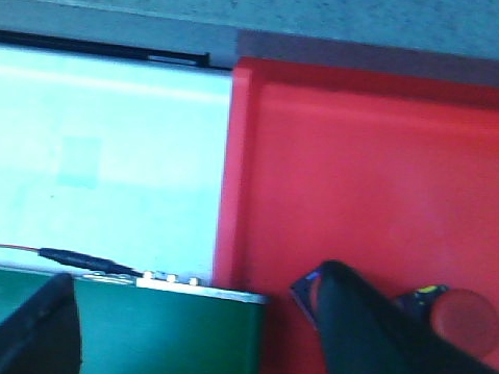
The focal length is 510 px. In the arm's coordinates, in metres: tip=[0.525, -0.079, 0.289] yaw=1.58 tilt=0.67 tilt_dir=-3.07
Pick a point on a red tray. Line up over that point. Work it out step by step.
Red tray: at (389, 174)
Spot straight below the gripper: (219, 322)
Gap right in the picture ≈ 0.132 m
Gap up in the picture ≈ 0.106 m
Picture right, in the arm's axes = (cos(yaw), sin(yaw)) = (cos(1.58), sin(1.58)) = (-0.009, 1.000)
Picture up, in the arm's axes = (-sin(yaw), cos(yaw)) = (-1.000, -0.009)
Move = gap right * picture right + gap up * picture up = 0.132 * (-0.009, 1.000) + 0.106 * (-1.000, -0.009) = (-0.107, 0.131) m
Target = tip + move = (0.525, -0.079) + (-0.107, 0.131) = (0.418, 0.052) m
Distance to move = sqrt((-0.107)^2 + 0.131^2) = 0.169 m
Lined up before the move (within 0.02 m)? 0.169 >= 0.02, so no
